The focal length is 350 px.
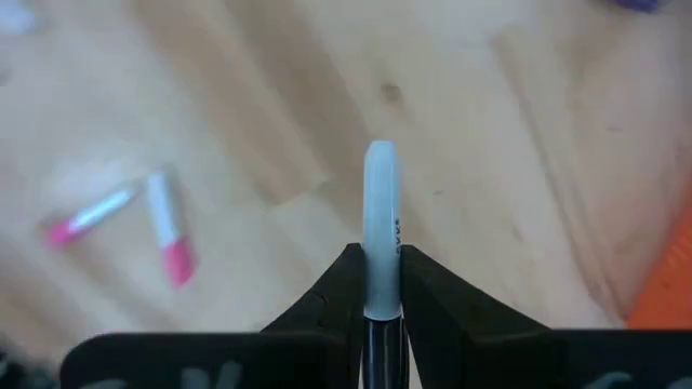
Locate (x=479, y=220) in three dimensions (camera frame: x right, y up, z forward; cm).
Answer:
(8.0, -1.5, 21.3)

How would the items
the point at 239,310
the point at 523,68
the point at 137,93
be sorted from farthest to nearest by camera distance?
the point at 239,310 > the point at 137,93 > the point at 523,68

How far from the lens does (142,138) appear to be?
21.6cm

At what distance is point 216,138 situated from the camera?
0.21m

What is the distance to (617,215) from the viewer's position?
0.658 feet

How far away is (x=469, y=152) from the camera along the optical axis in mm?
195

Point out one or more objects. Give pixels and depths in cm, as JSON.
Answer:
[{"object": "pale-barrelled marker", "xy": [380, 220], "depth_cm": 9.9}]

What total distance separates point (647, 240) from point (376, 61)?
7.47 inches

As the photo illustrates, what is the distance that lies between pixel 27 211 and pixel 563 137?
0.36 metres

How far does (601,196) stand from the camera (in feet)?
0.65

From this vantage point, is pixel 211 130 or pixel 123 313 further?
pixel 123 313

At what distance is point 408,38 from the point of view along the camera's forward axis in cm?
17.3

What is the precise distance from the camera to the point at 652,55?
0.537ft

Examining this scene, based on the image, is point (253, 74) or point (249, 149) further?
point (249, 149)

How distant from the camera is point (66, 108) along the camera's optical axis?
8.39 inches

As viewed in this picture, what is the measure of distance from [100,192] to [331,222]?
161 millimetres

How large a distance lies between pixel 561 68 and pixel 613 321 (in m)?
0.18

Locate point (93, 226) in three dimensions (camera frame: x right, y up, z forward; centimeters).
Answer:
(-18.4, -2.2, 25.2)
